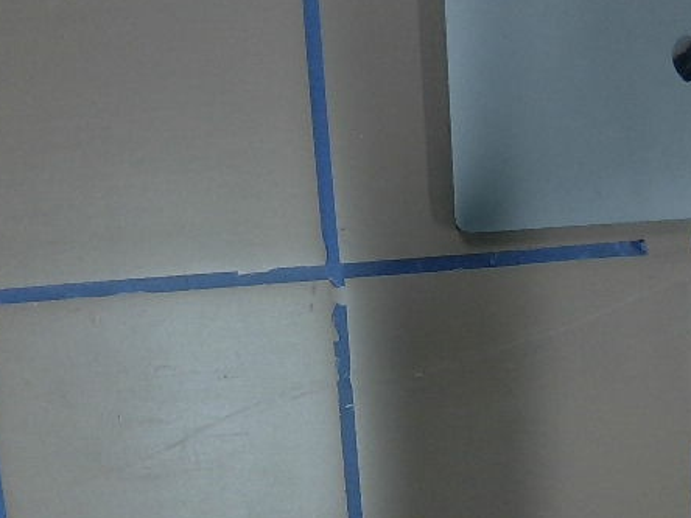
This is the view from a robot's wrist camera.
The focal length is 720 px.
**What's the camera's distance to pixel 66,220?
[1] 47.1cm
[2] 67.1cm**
1

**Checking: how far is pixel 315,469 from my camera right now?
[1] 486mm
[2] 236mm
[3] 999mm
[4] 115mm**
1

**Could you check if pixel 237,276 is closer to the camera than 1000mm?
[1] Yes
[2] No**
1

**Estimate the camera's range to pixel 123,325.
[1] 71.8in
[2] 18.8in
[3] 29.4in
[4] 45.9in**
2

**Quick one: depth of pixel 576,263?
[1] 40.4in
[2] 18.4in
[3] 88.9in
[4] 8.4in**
2

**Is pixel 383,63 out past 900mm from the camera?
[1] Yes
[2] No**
2

